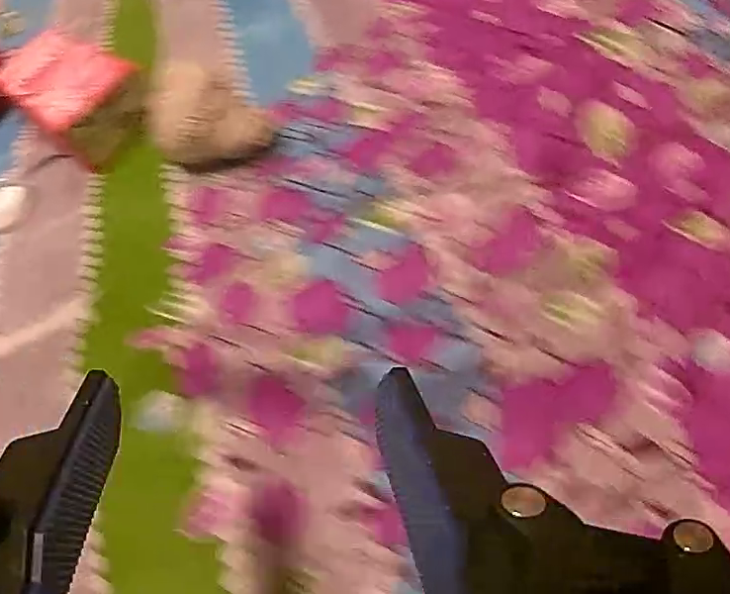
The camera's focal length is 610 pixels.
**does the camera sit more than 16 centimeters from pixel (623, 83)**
Yes.

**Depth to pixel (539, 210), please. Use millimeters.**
210 millimeters.

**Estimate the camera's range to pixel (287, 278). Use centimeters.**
22.0 centimeters.

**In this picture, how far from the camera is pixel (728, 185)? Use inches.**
7.6 inches.

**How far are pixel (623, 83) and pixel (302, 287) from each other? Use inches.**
6.3 inches.

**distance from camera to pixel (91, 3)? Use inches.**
16.5 inches.

